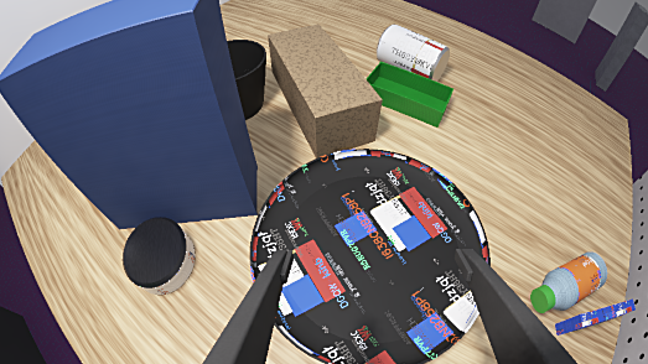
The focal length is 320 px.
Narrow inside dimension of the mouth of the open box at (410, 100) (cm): 6.5
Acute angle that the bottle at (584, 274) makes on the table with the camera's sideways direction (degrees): 14
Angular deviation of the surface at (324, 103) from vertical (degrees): 90
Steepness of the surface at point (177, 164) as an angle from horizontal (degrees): 90
